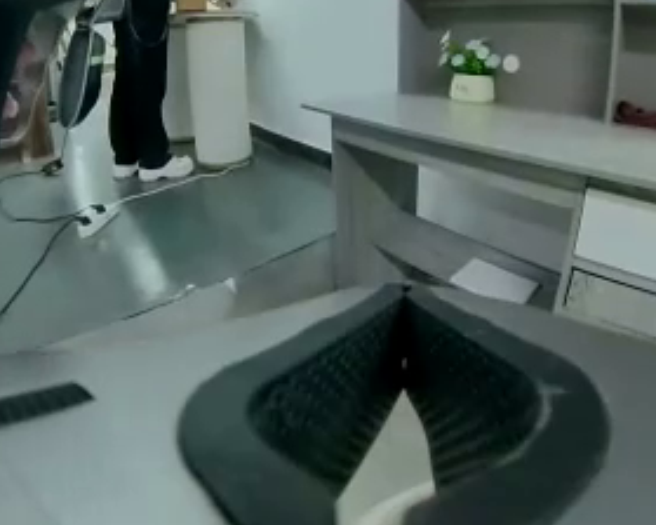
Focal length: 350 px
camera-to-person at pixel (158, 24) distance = 134.1 cm
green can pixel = can't see any green can
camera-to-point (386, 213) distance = 115.6 cm
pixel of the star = star not visible
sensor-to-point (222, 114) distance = 166.7 cm
